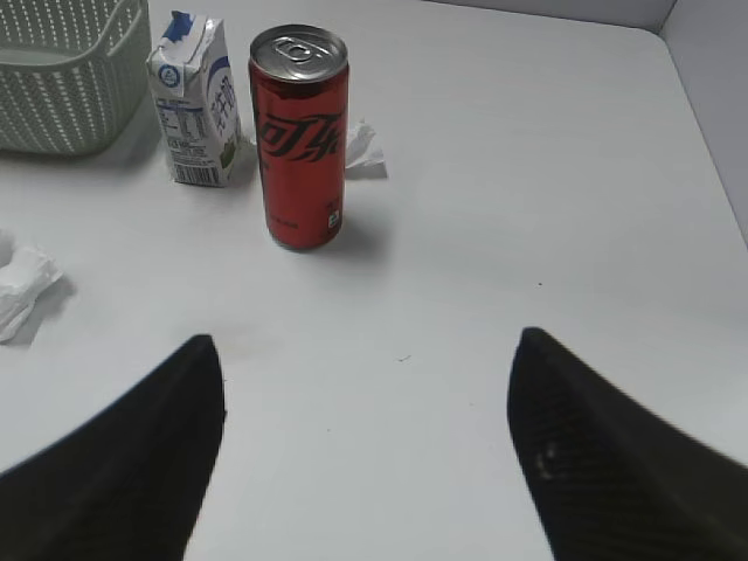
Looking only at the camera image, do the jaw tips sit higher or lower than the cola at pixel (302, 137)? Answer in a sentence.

In the camera image, the jaw tips appear lower than the cola at pixel (302, 137).

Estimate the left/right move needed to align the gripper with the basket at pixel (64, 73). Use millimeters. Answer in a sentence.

The left-right offset of the basket at pixel (64, 73) with respect to the end effector is 189 mm to the left.

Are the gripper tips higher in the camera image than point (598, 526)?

Yes.

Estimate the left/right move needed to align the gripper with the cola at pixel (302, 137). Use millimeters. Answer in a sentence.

The left-right offset of the cola at pixel (302, 137) with respect to the end effector is 35 mm to the left.

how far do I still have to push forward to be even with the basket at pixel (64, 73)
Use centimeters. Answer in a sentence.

Looking down the gripper's axis, the fingertips are behind the basket at pixel (64, 73) by 29.0 cm.

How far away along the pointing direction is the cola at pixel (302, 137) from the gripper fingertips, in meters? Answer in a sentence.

The approach depth from the fingertips to the cola at pixel (302, 137) is about 0.229 m.

